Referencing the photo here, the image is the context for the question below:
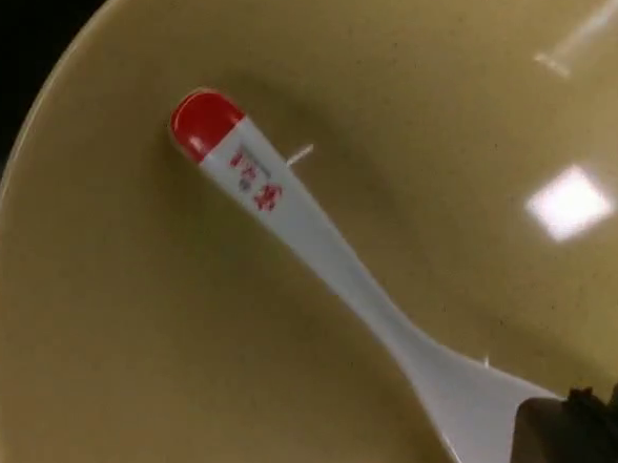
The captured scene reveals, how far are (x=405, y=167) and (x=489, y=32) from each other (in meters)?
0.050

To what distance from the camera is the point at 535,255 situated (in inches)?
12.22

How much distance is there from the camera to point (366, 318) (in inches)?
11.74

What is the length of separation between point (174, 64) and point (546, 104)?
0.116 metres

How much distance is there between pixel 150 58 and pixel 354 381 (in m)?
0.118

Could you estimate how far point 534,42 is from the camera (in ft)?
0.937

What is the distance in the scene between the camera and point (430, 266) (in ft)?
1.027

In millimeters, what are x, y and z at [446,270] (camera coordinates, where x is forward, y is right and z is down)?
(314, 45, 13)

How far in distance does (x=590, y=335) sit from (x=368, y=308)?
0.234ft

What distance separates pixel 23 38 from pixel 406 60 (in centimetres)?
12.3

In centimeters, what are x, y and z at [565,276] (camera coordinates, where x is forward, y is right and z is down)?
(30.9, 8.1, 1.4)

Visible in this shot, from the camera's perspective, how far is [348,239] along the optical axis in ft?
1.004

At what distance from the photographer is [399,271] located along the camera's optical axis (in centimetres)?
31.1

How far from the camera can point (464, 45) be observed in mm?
285

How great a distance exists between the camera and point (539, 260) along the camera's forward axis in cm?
31.1

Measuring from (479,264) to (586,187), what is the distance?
0.041m

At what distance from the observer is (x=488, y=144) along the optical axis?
30.2cm

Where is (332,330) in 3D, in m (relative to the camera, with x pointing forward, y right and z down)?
(0.297, 0.007, 0.031)
